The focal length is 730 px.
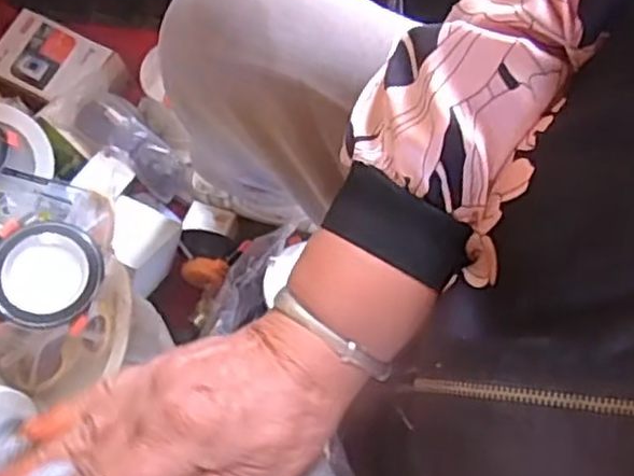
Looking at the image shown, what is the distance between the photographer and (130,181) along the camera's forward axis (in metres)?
0.847

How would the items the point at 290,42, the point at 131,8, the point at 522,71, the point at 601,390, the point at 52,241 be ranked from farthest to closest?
the point at 131,8, the point at 52,241, the point at 290,42, the point at 522,71, the point at 601,390

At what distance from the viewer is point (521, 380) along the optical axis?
25.3 cm

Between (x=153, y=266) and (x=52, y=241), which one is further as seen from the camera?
(x=153, y=266)

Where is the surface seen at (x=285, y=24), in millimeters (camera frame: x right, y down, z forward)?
(-19, -130, 436)

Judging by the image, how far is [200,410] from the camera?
0.951 ft

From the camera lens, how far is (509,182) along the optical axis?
30.2cm

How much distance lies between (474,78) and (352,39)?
15.3 cm

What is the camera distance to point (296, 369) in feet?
1.012

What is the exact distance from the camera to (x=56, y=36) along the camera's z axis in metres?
0.910

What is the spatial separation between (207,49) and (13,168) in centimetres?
45.8

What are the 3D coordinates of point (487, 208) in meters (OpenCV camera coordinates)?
(0.073, -0.013, 0.309)

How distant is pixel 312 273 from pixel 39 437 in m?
0.135

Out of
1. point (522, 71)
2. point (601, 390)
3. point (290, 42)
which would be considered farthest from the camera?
point (290, 42)

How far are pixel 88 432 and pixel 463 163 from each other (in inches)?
7.69

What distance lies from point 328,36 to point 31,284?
365 millimetres

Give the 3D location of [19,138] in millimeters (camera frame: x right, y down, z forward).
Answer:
(-326, -111, 810)

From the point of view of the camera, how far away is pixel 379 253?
0.324 metres

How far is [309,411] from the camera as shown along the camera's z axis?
1.002 ft

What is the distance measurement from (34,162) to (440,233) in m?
0.617

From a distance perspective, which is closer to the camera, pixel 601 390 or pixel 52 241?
pixel 601 390

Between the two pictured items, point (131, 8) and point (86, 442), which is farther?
point (131, 8)

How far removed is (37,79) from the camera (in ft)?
2.957
